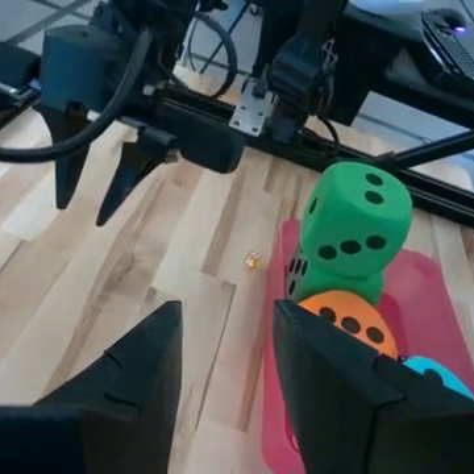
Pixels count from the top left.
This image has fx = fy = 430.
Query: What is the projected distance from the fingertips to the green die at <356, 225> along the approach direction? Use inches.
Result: 9.5 inches in the pointing direction.
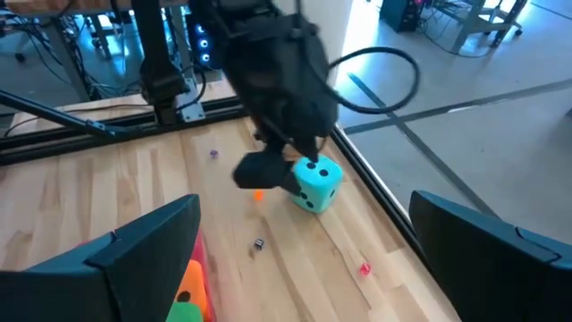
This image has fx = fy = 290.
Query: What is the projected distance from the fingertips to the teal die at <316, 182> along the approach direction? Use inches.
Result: 14.9 inches in the pointing direction.
